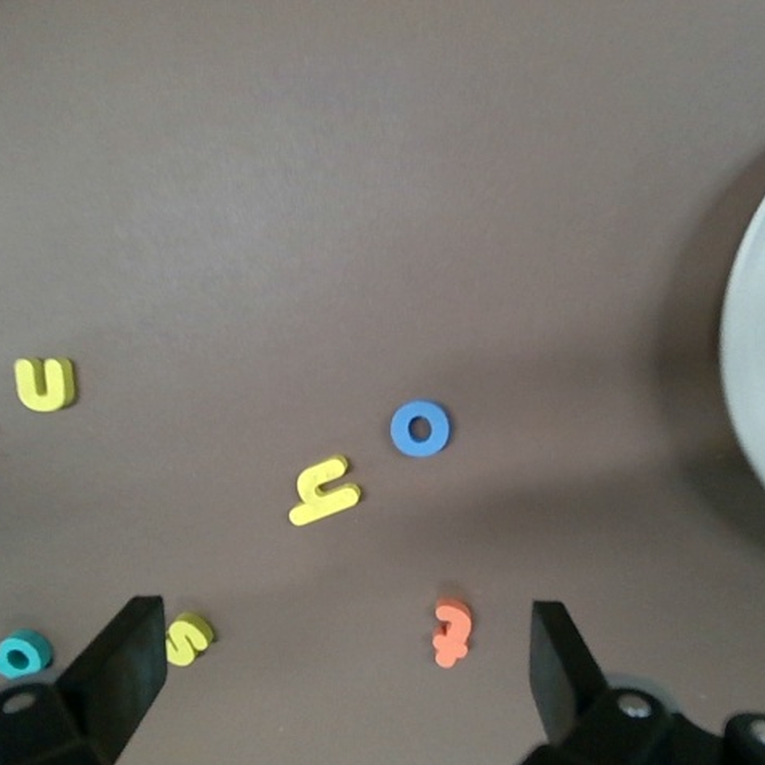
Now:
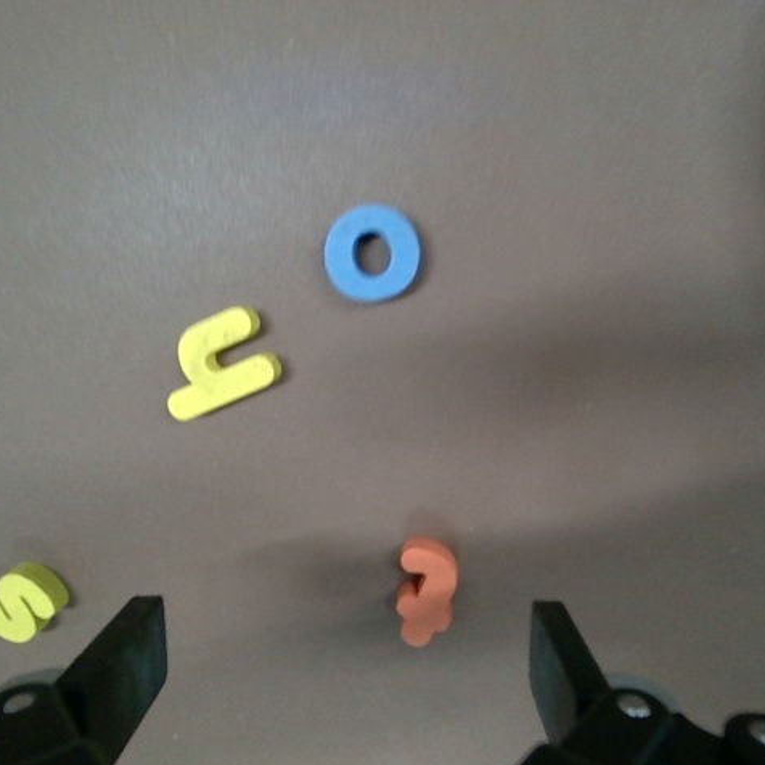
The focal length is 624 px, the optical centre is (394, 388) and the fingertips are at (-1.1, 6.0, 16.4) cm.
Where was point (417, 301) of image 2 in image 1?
[446, 458]
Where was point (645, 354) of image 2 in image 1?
[587, 496]
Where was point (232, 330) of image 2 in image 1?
[331, 472]
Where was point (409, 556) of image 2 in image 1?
[440, 610]
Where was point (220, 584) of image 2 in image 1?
[316, 628]
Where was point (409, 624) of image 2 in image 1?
[440, 653]
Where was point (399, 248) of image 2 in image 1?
[436, 426]
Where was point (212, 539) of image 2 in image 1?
[312, 599]
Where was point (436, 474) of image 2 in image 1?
[458, 559]
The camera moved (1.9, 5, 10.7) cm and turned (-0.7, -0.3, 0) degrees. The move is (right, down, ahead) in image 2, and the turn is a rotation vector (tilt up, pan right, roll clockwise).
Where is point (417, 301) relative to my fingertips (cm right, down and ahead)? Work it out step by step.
Same point in image 1: (446, 458)
Lens distortion: small
With the camera's turn undone = (446, 458) rotated by (0.7, 0.3, 0) degrees = (449, 450)
Shift in y = 450 − 301 = 149 px
Pixels from centre = 450 − 388 = 62 px
Depth = (focal length × move down − pixels from centre × move ahead) / shift = (624 × 5 − 62 × 10.7) / 149 = (3120 − 663.4) / 149 = 2456.6 / 149 = 16.5 cm
Right of the camera = (x − centre x) × depth / focal length = (417 − 394) × 16.5 / 624 = 0.6 cm
Down from the camera = (y − centre y) × depth / focal length = (301 − 388) × 16.5 / 624 = -2.3 cm
Offset = (right, down, depth) − fingertips = (0.6, -2.3, 16.5) − (-1.1, 6.0, 16.4) = (1.7, -8.3, 0.1) cm
Between the fingers? no
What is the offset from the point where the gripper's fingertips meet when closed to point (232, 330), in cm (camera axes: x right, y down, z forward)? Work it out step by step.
Same point in image 1: (331, 472)
Lens distortion: small
With the camera's turn undone = (331, 472) rotated by (0.7, 0.3, 0) degrees = (334, 464)
Shift in y = 464 − 330 = 134 px
Pixels from centre = 464 − 388 = 76 px
Depth = (focal length × move down − pixels from centre × move ahead) / shift = (624 × 5 − 76 × 10.7) / 134 = (3120 − 813.2) / 134 = 2306.8 / 134 = 17.2 cm
Right of the camera = (x − centre x) × depth / focal length = (232 − 394) × 17.2 / 624 = -4.5 cm
Down from the camera = (y − centre y) × depth / focal length = (330 − 388) × 17.2 / 624 = -1.6 cm
Offset = (right, down, depth) − fingertips = (-4.5, -1.6, 17.2) − (-1.1, 6.0, 16.4) = (-3.4, -7.6, 0.8) cm
Between the fingers? no
